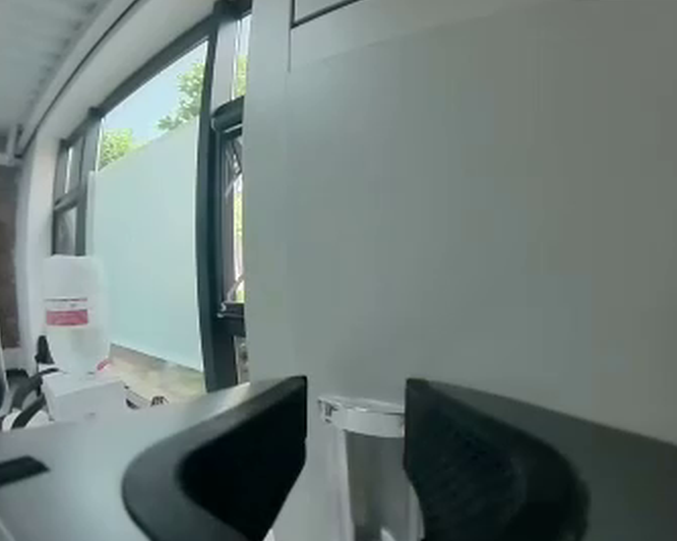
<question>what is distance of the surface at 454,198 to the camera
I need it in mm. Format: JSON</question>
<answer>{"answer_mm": 100}</answer>
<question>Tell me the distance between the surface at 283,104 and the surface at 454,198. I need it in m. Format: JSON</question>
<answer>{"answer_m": 0.094}</answer>
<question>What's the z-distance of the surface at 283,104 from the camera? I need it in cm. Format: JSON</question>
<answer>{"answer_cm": 13.5}</answer>
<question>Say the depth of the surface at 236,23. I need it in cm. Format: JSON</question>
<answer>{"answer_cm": 122.7}</answer>
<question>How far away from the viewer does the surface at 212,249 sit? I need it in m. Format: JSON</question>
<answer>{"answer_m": 1.206}</answer>
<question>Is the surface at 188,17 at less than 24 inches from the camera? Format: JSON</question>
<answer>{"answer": false}</answer>
